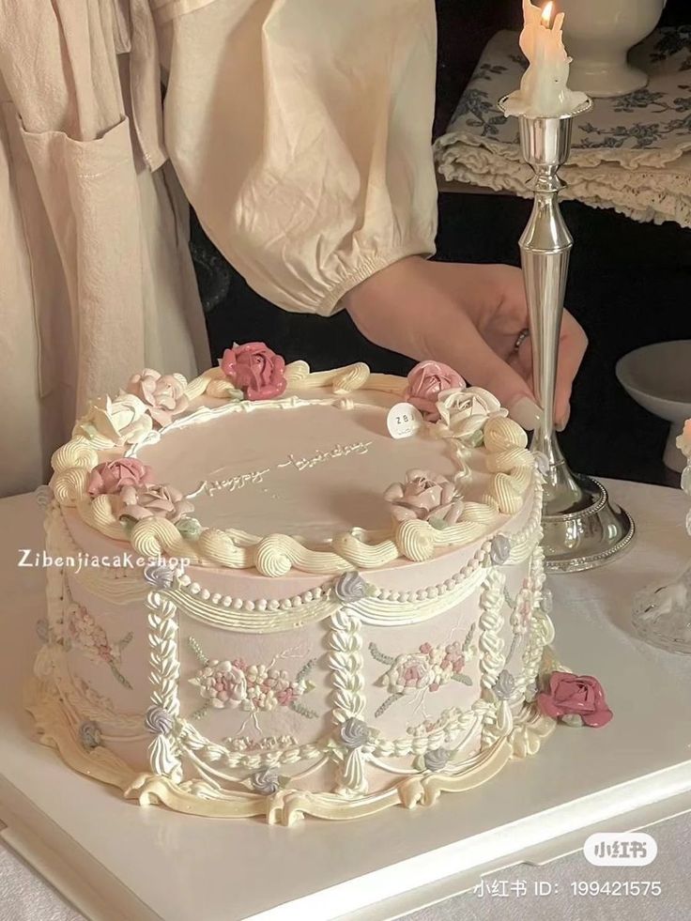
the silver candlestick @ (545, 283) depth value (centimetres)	102
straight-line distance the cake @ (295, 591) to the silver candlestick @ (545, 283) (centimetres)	25
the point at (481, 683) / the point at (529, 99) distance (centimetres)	28
